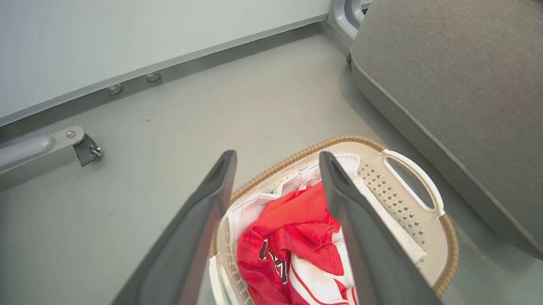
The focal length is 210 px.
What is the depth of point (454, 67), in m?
0.295
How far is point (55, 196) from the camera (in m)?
0.411
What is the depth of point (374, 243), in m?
0.062
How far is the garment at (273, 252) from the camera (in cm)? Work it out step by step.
Physical size ≈ 13.6 cm
Endpoints: (237, 261), (332, 239)
Size in the image = √((332 − 237)² + (261 − 239)²) = 98 px
Depth = focal length × physical size ÷ size in the image = 210 × 13.6 ÷ 98 = 29.1 cm
